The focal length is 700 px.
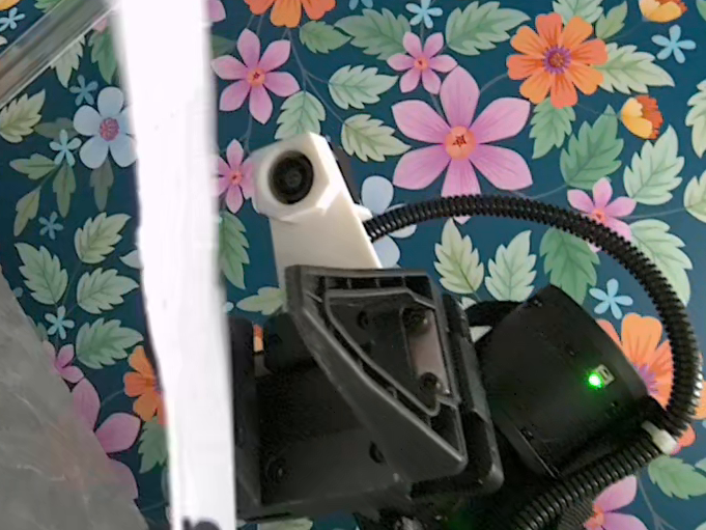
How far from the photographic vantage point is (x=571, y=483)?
0.326 m

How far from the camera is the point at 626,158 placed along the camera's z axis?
0.742m

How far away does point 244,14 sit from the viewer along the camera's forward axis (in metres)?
0.739

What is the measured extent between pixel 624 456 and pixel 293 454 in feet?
0.488

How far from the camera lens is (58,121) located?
2.354 feet

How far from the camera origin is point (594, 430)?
1.080 ft

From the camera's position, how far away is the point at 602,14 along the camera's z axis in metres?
0.743

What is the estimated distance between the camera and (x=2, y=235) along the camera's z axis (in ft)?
2.383

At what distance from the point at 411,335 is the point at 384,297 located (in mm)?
15

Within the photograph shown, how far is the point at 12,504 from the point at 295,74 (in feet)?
1.544

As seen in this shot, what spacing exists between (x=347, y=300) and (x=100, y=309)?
569mm

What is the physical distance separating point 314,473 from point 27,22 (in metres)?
0.627

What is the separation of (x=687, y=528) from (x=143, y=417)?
51.4 cm

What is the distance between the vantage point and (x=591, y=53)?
74.2 cm

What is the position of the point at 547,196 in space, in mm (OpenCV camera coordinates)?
(180, -67, 739)

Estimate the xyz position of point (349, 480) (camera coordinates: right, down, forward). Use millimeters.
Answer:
(-4, 65, 246)

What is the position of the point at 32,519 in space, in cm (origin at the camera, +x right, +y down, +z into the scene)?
(-24.4, 18.0, 51.4)

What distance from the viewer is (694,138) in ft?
2.440
